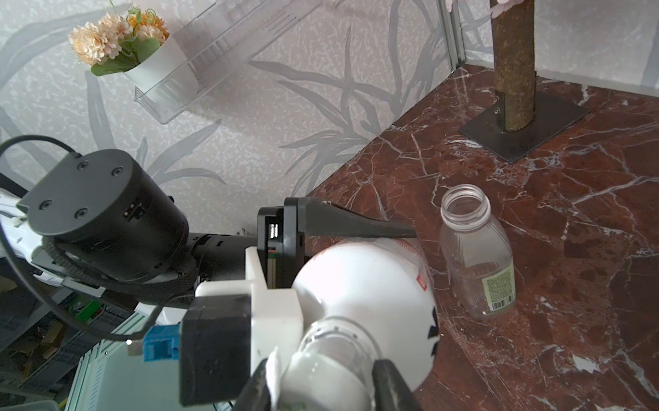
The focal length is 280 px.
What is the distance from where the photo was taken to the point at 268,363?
0.284ft

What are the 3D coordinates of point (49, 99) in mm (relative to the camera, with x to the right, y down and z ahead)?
(-506, -179, 496)

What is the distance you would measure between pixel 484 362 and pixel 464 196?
21.0cm

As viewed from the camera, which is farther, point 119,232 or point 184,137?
point 184,137

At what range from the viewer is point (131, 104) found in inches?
21.53

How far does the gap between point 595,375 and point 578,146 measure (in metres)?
0.316

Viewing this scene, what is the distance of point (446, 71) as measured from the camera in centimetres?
78.7

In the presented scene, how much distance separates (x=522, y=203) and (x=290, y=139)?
50.4 centimetres

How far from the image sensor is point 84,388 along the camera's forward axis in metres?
0.690

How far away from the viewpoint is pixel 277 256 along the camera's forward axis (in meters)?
0.173

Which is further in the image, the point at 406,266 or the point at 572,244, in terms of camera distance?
the point at 572,244

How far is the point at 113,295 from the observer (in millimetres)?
202

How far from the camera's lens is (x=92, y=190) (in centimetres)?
15.8

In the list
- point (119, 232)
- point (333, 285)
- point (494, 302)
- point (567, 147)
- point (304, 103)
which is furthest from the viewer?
point (304, 103)

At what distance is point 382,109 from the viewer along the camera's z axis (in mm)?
766

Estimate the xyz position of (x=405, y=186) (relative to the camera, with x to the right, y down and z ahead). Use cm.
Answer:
(15.4, -3.6, 57.0)

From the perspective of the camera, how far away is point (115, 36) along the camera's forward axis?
1.232 feet

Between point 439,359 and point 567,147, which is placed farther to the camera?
point 567,147

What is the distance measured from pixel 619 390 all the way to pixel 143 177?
45.2 cm

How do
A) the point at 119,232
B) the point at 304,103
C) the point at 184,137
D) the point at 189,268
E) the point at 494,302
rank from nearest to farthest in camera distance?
1. the point at 119,232
2. the point at 189,268
3. the point at 494,302
4. the point at 184,137
5. the point at 304,103

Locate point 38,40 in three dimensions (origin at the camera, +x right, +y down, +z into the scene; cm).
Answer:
(-48.2, -25.6, 45.5)

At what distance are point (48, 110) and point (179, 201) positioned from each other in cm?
27.3

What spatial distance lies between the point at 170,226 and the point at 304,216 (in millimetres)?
91
